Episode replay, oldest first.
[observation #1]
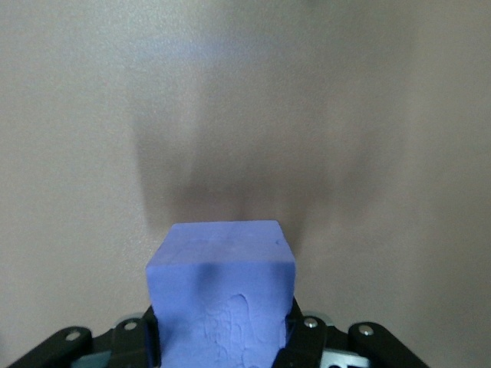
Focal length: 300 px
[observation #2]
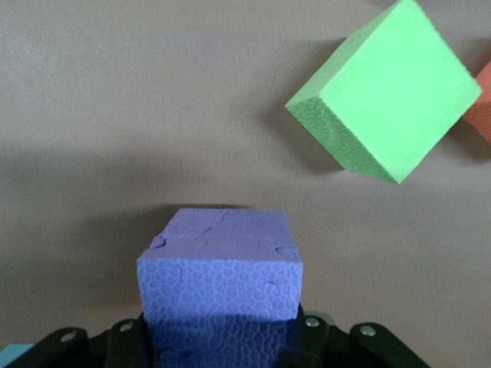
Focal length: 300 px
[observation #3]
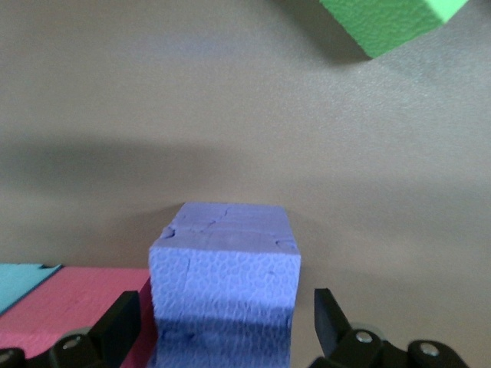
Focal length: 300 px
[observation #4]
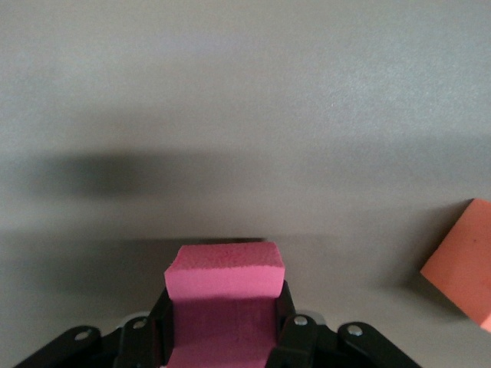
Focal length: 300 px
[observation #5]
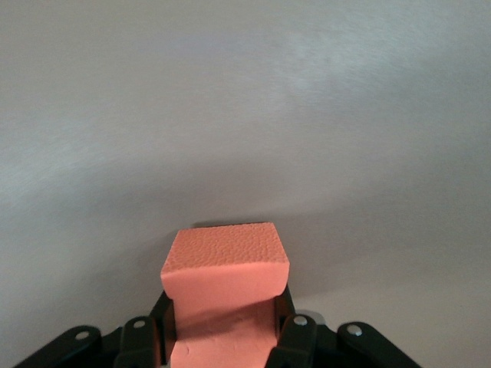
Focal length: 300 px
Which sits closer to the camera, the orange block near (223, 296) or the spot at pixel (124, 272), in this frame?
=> That would be the orange block near (223, 296).
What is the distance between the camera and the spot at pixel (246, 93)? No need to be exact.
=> That's 18 cm.
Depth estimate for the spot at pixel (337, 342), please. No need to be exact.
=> 11 cm, roughly.
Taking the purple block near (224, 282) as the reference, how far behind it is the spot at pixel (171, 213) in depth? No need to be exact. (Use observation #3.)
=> My estimate is 6 cm.
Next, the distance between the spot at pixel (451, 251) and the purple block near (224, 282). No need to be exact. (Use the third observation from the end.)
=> Close to 15 cm.
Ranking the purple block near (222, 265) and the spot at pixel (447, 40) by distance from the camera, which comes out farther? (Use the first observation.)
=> The spot at pixel (447, 40) is more distant.
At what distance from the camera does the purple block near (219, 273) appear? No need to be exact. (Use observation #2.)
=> Roughly 10 cm from the viewpoint.
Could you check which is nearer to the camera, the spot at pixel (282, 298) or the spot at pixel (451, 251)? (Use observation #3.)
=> Going with the spot at pixel (282, 298).
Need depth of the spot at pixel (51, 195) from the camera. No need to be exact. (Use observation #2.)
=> It's 19 cm away.
